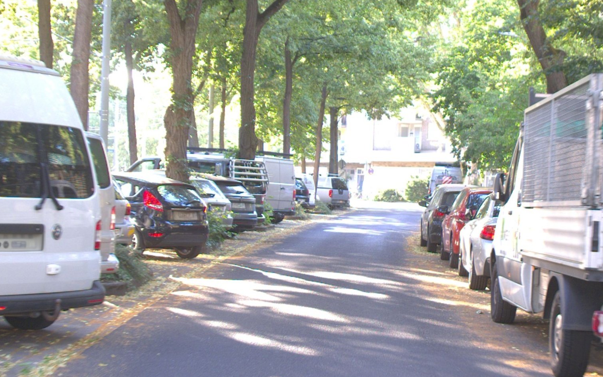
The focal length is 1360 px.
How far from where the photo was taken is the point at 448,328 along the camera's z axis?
46.7 ft

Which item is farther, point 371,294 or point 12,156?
point 371,294

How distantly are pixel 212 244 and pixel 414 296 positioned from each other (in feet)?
22.5

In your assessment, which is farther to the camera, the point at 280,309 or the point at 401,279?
the point at 401,279

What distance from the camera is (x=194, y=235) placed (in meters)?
23.7

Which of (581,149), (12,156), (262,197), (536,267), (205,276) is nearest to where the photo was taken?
(581,149)

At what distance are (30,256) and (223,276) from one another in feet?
31.3

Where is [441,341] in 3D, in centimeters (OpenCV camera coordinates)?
(134, 145, 1297)

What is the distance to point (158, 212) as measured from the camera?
76.7 ft

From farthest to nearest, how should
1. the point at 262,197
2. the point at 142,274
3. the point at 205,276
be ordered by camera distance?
the point at 262,197, the point at 205,276, the point at 142,274

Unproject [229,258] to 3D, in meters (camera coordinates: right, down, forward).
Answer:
(-1.33, 1.28, 25.30)

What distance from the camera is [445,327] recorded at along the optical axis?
14354 millimetres

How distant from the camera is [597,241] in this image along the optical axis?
911cm

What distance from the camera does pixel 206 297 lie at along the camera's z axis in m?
17.0

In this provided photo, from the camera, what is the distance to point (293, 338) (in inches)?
508

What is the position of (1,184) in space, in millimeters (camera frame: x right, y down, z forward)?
(-2480, -30, 11249)

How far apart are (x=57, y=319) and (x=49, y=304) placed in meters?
0.14

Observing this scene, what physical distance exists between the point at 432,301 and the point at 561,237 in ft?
22.0

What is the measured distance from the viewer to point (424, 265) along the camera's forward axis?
24.3 metres

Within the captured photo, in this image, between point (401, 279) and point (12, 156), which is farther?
point (401, 279)

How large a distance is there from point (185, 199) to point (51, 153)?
11.9m

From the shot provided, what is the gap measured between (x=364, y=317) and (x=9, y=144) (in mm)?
4652

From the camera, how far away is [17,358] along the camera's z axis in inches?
428
